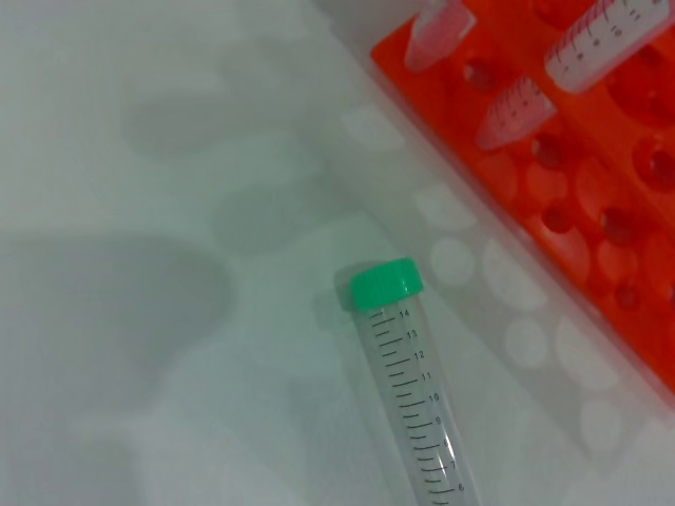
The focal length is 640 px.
[request] Estimate the distance between the camera and the test tube at (411, 401). (in inches) A rough figure will do. Spell it out.
[reply] seven inches
[request] From the camera's point of view, is the spot at (317, 57) more than 20 inches away? Reply YES or NO.
[reply] NO
[request] Compute the depth of the spot at (270, 84) in camera coordinates. (in inches) A rough figure will do. Spell it out.
[reply] eight inches
[request] Looking at this photo, what's the depth of the spot at (542, 241)? (in inches) A rough figure will do. Spell it out.
[reply] nine inches
[request] i need the depth for the spot at (481, 251)
(in inches) A rough figure will do. Spell it out.
[reply] nine inches
